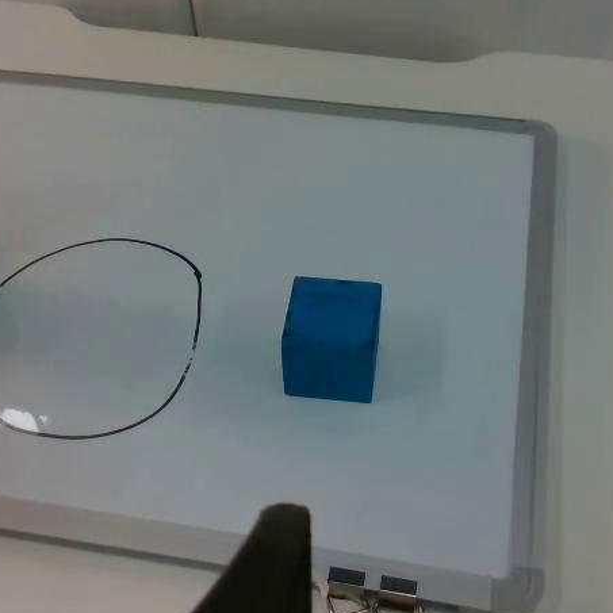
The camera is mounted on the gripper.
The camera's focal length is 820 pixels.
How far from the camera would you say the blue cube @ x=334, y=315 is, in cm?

Approximately 44.4 cm.

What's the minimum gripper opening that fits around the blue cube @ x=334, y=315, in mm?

Approximately 50 mm.

